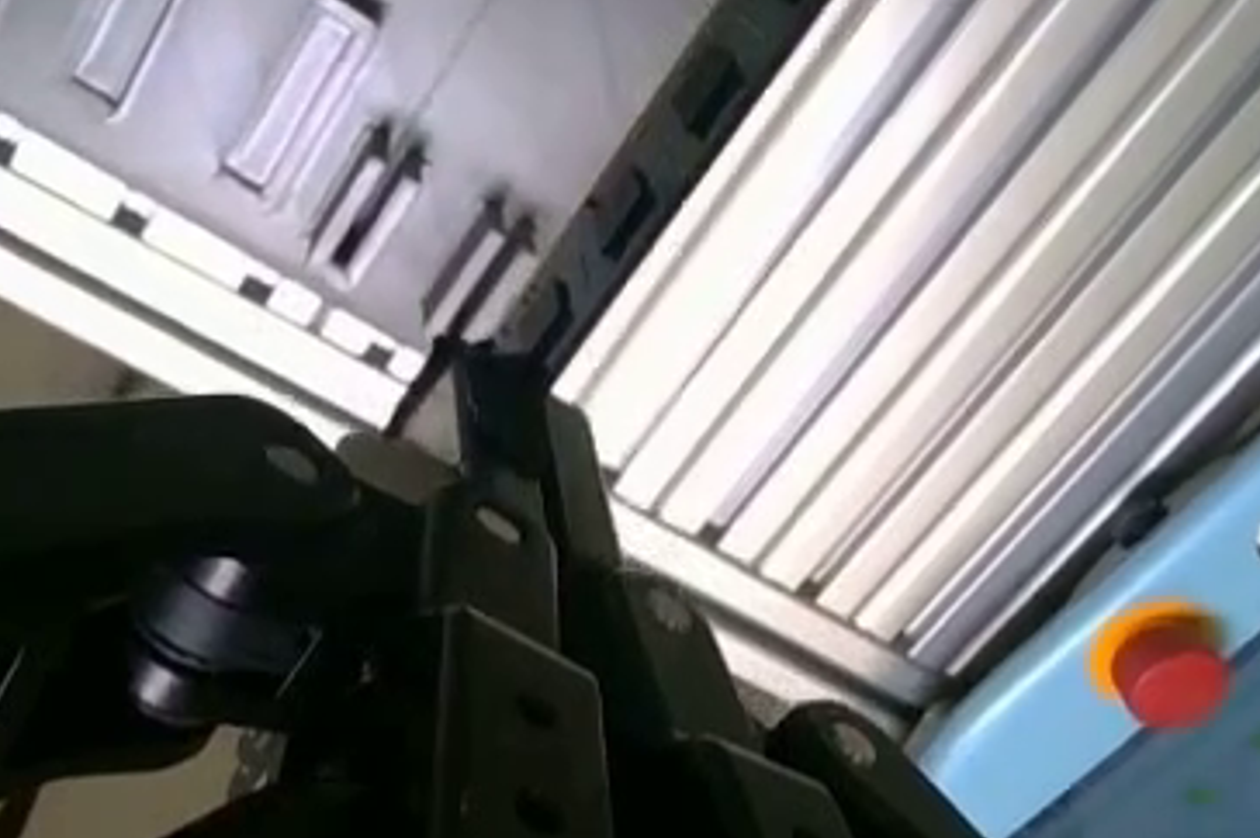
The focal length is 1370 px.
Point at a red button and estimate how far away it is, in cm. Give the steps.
Pixel: (1171, 676)
Endpoints: (1123, 702), (1218, 650)
Size in the image = √((1218 − 1123)² + (702 − 650)²) = 108 px
Actual size ≈ 2.8 cm
Depth = focal length × actual size / size in the image = 1370 × 2.8 / 108 = 35.5 cm
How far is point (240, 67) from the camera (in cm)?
35.1
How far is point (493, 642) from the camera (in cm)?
9.6
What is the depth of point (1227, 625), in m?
0.394
